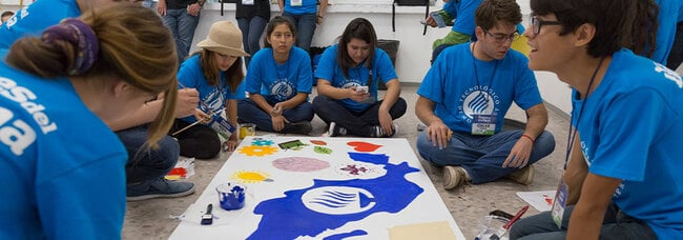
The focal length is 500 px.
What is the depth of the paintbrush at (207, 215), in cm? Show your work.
Edges: (209, 203), (206, 225)
Real span parallel to the image plane ≈ 6.9 cm
Span in pixels = √((209 − 206)² + (225 − 203)²) = 22 px
Depth = focal length × real span ÷ span in pixels = 500 × 6.9 ÷ 22 = 156.8 cm
